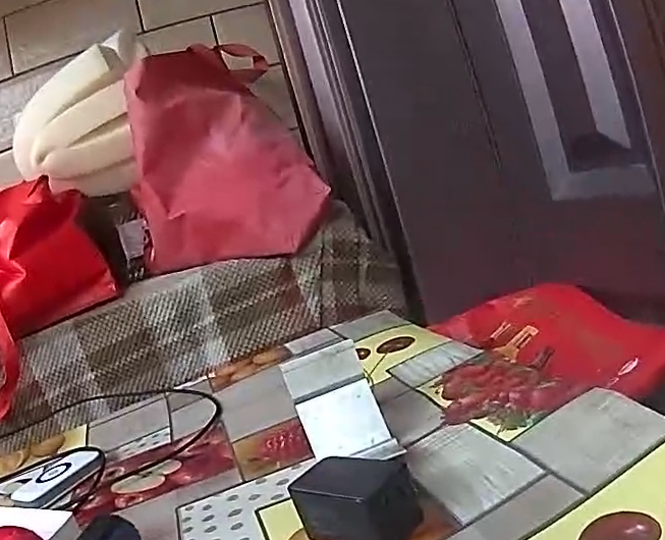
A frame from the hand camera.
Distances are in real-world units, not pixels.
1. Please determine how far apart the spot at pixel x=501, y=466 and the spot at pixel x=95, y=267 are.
about 27.2 in
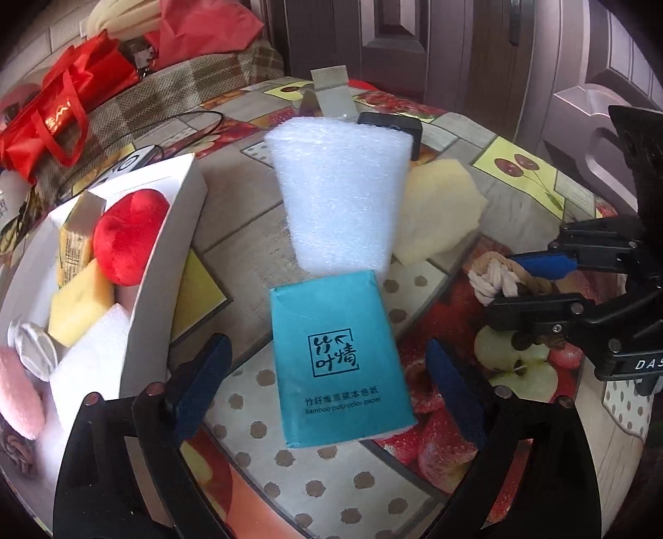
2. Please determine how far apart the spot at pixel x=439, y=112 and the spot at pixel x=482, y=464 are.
about 16.0 in
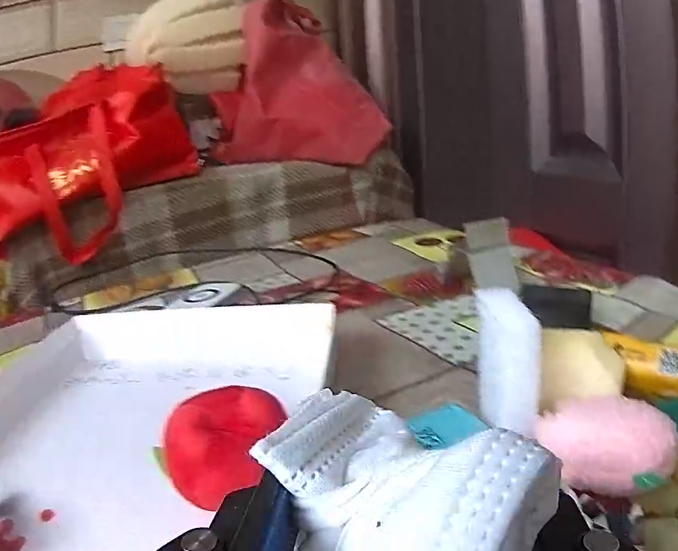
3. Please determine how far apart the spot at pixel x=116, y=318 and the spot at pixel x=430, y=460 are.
about 14.8 in
